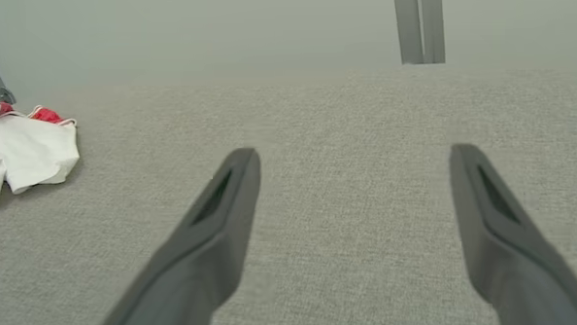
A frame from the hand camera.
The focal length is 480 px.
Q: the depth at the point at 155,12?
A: 92.8 cm
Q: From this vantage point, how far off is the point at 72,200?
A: 39.1 cm
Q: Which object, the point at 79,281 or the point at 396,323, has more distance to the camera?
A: the point at 79,281
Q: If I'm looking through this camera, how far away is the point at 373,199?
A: 30.3 cm
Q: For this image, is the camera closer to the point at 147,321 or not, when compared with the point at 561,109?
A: yes
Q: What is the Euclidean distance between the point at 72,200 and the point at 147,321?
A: 35.1 cm
